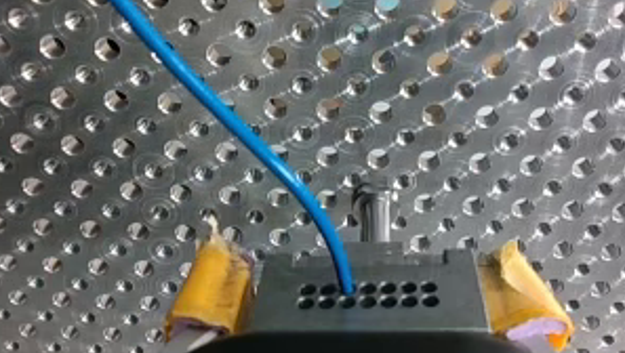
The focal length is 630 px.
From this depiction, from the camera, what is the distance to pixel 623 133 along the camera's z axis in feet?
0.775

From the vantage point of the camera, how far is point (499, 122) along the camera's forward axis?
238mm

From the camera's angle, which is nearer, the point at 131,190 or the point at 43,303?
the point at 131,190

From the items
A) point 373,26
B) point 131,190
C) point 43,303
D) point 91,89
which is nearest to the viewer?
point 373,26

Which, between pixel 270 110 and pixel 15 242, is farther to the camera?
pixel 15 242

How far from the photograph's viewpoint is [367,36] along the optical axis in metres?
0.226

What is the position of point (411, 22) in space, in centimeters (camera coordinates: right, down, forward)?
(3.5, -5.5, 22.2)

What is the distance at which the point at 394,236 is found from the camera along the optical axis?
0.269 meters

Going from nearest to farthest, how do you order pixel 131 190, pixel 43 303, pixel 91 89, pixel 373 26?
pixel 373 26 → pixel 91 89 → pixel 131 190 → pixel 43 303

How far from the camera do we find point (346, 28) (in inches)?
8.85

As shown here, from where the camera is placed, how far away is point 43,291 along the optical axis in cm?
29.7

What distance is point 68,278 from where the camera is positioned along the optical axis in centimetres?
29.2

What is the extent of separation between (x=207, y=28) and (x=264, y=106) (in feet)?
0.115

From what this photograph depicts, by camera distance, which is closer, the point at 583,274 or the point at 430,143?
the point at 430,143

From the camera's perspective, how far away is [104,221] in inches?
10.83

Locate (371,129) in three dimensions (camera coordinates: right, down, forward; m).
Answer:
(0.023, -0.018, 0.244)

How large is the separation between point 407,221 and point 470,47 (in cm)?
7.8

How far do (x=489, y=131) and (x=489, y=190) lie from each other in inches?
1.05

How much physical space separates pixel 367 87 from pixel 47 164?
13.4 centimetres

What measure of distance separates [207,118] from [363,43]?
2.65 inches

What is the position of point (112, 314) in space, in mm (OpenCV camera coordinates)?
(-93, 64, 301)

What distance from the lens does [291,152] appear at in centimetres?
25.2
